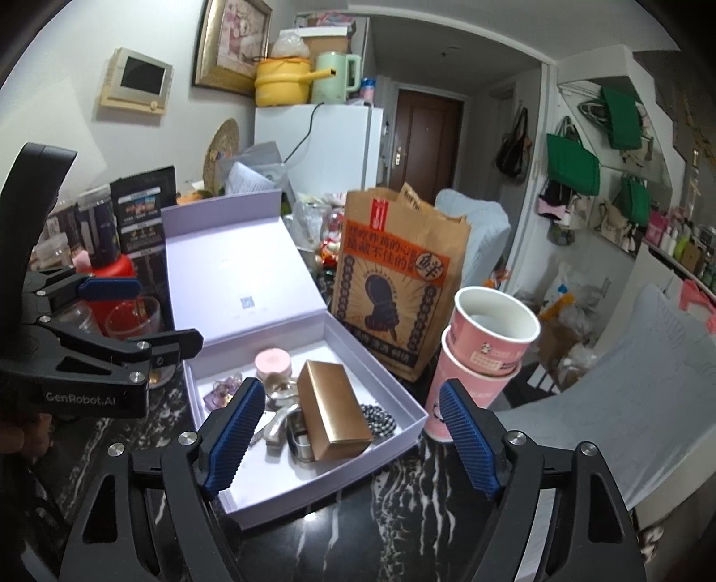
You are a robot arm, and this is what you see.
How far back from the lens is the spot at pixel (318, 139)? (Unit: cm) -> I'd say 90.8 cm.
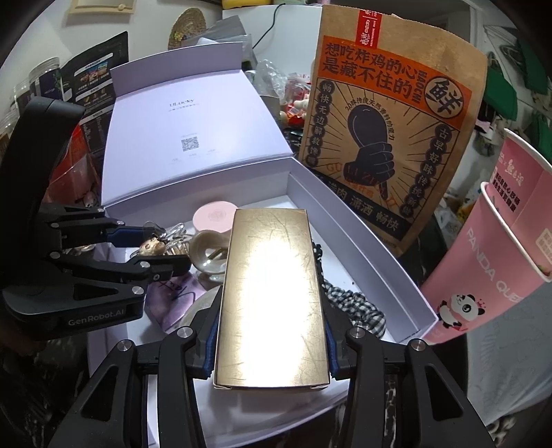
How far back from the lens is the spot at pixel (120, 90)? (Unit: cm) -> I'd say 21.8 cm.
